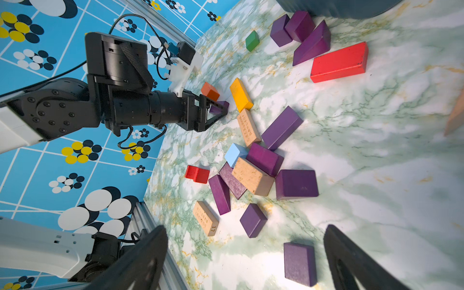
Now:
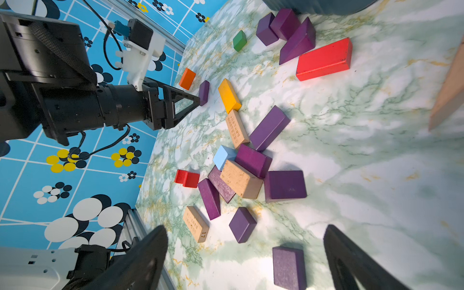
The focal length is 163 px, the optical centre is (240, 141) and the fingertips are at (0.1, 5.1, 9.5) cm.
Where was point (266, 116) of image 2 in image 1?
[279, 116]
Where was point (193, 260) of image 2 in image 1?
[202, 253]
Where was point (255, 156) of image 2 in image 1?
[267, 154]
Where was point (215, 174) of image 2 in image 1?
[226, 170]
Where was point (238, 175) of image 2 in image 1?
[250, 172]
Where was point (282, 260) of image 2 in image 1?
[293, 255]
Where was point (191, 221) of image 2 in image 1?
[201, 216]
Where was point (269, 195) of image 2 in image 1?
[282, 193]
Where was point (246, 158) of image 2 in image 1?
[258, 156]
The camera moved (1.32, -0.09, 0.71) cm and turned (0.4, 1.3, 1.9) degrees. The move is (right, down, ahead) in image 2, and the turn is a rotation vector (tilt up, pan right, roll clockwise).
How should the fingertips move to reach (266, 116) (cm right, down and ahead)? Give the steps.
Match in image 1: (279, 116)
Lens distortion: small
Corrected for the turn = (279, 116) rotated by (-0.4, -1.3, -1.9) degrees = (274, 116)
Parallax in x = 274 - 266 = 8 px, too small to triangulate
Depth ≈ 23.3 cm
Right of the camera ≈ 3.7 cm
Down from the camera ≈ -3.4 cm
From the fingertips = (right, down, depth) - fingertips = (3.7, -3.4, 23.3) - (0.1, 5.1, 9.5) = (3.6, -8.5, 13.8) cm
Would closing now pinch that exact spot? no
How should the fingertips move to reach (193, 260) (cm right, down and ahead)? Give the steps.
Match in image 1: (202, 253)
Lens distortion: small
Corrected for the turn = (202, 253) rotated by (-0.4, -1.3, -1.9) degrees = (202, 257)
Parallax in x = 202 - 193 = 9 px, too small to triangulate
Depth ≈ 27.9 cm
Right of the camera ≈ -8.3 cm
Down from the camera ≈ 19.2 cm
From the fingertips = (right, down, depth) - fingertips = (-8.3, 19.2, 27.9) - (0.1, 5.1, 9.5) = (-8.4, 14.1, 18.4) cm
Would closing now pinch that exact spot? no
